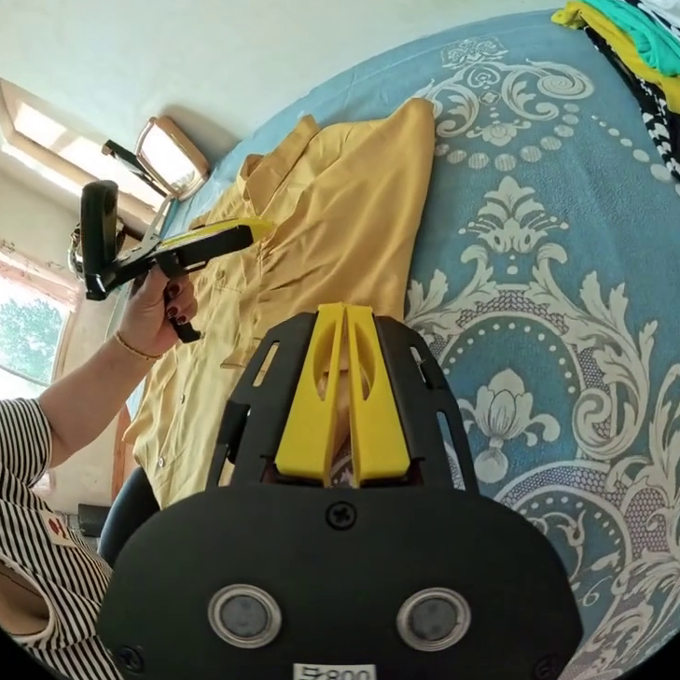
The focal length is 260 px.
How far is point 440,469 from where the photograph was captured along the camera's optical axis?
6.1cm

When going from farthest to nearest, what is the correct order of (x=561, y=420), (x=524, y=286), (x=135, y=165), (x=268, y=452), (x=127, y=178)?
(x=127, y=178) > (x=135, y=165) > (x=524, y=286) > (x=561, y=420) > (x=268, y=452)

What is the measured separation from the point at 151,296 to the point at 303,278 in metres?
0.177

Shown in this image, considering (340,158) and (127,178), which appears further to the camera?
(127,178)

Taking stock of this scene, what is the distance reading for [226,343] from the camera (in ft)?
1.324

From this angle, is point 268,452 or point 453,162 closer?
point 268,452

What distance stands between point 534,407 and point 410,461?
0.442 feet

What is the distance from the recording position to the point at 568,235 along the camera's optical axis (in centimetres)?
14.7

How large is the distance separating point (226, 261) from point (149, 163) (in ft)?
4.278

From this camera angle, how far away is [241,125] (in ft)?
2.689

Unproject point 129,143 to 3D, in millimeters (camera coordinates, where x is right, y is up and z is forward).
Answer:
(-1248, 1106, 937)

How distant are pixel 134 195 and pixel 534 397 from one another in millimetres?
3104

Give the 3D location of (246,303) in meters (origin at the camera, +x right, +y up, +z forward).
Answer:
(-0.144, 0.054, 0.385)

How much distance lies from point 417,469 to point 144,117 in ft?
5.317

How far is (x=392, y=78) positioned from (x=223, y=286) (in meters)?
0.555

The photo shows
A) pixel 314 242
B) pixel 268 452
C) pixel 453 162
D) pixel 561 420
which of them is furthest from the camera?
pixel 314 242

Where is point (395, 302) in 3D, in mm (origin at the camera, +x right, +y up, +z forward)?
(48, 32, 225)

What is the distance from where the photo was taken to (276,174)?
449mm

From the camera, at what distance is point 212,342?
43.9 cm

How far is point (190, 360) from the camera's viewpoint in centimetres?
47.4

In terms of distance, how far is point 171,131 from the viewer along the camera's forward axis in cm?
79.7

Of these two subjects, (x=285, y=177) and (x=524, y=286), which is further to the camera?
(x=285, y=177)

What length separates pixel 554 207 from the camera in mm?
157
